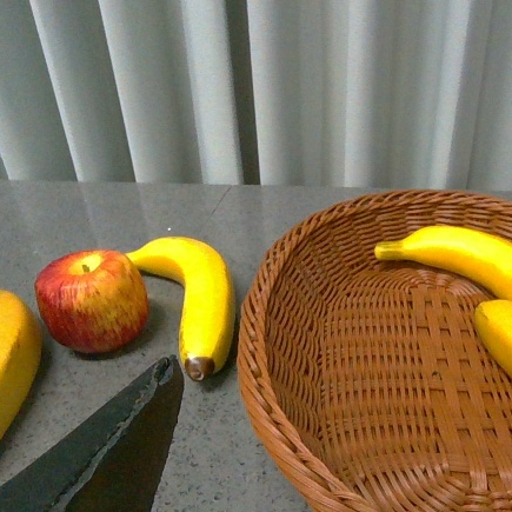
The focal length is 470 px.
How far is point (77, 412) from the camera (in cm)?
29.2
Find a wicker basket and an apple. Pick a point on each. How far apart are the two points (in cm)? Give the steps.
Wicker basket: at (380, 405), depth ≈ 28.2 cm
Apple: at (92, 301), depth ≈ 31.1 cm
Difference across the image ≈ 19.8 cm
Depth difference = 31.1 - 28.2 = 2.9 cm
Total distance = sqrt(difference across the image^2 + depth difference^2) = sqrt(19.8^2 + 2.9^2) = 20.0 cm
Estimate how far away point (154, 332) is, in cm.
36.0
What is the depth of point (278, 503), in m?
0.241
